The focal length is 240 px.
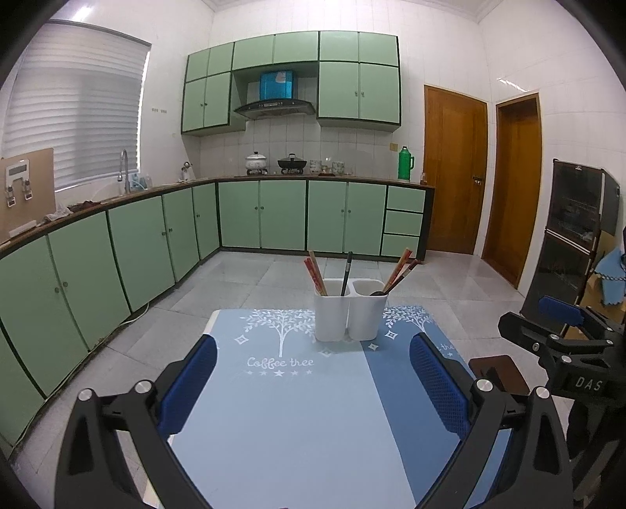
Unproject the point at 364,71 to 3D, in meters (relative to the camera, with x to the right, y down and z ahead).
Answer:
(0.494, -1.861, 1.688)

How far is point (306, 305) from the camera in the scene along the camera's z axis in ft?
5.253

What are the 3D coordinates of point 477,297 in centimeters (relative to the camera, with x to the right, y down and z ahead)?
(140.3, 26.7, 168.3)

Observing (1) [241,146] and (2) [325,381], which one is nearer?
(2) [325,381]

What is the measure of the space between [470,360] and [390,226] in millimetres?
1617

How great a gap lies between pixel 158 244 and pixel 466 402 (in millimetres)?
1839

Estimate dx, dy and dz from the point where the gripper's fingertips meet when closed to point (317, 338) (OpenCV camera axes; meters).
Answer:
(0.010, 0.127, 0.392)

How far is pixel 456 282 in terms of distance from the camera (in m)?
1.956

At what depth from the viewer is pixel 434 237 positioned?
270.1cm

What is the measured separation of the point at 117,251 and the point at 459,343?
2.148 metres

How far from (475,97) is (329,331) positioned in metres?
3.287

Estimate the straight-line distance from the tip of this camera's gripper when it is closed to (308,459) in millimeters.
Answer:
278

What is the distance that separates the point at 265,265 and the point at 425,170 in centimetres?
207.2

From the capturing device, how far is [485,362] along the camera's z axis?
74.1 cm

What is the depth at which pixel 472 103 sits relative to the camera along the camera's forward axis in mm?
1939

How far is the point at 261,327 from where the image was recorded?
1.815 ft

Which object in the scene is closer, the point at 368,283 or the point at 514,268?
the point at 368,283

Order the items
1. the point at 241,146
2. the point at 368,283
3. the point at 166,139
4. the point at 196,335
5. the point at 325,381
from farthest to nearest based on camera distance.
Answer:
the point at 241,146 → the point at 166,139 → the point at 196,335 → the point at 368,283 → the point at 325,381

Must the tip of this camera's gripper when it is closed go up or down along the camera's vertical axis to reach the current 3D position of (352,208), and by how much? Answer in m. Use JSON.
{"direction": "up", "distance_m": 0.573}

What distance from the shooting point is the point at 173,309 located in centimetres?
144.8

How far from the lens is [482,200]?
2416mm

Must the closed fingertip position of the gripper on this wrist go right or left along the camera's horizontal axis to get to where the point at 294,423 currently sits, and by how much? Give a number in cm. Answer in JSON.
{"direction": "left", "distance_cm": 2.9}

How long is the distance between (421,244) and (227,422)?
2303 mm

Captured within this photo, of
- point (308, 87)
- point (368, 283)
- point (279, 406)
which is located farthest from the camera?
point (308, 87)

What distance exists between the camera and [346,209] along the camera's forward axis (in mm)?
2184

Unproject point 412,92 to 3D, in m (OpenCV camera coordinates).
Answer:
(1.149, -2.001, 2.045)

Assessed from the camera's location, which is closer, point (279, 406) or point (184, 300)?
point (279, 406)
